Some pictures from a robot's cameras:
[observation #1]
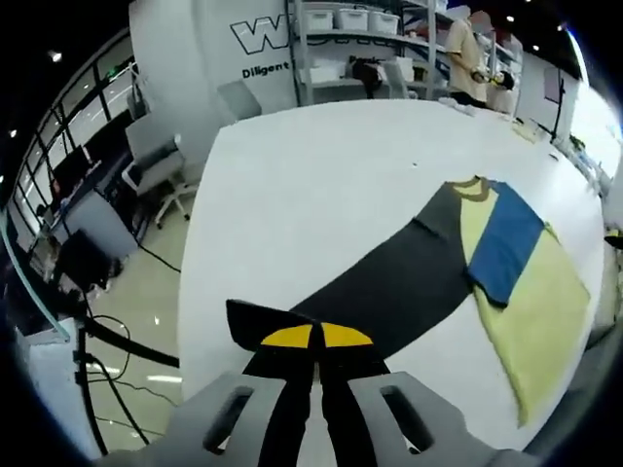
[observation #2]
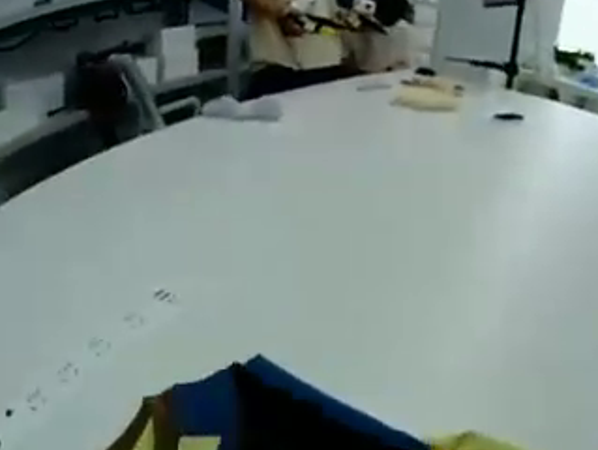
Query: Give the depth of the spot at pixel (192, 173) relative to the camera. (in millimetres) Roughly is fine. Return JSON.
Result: {"value_mm": 659}
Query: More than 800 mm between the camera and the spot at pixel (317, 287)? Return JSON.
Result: {"value": false}
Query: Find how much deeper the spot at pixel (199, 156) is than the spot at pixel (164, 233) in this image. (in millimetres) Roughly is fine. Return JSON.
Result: {"value_mm": 243}
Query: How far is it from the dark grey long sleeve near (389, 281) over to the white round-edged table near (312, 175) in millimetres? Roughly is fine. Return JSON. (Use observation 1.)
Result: {"value_mm": 256}
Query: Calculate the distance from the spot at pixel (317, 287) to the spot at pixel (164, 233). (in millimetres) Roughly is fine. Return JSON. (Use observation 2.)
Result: {"value_mm": 229}
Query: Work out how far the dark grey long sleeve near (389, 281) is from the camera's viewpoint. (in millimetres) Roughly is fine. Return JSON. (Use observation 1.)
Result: {"value_mm": 233}
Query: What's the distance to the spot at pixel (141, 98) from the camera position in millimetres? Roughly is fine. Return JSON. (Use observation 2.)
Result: {"value_mm": 1398}
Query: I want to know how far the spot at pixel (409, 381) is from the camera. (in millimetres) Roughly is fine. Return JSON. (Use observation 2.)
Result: {"value_mm": 271}
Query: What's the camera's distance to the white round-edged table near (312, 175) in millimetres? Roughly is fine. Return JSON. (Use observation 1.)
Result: {"value_mm": 397}
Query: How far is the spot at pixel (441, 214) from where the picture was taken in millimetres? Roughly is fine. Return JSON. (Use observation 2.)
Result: {"value_mm": 494}
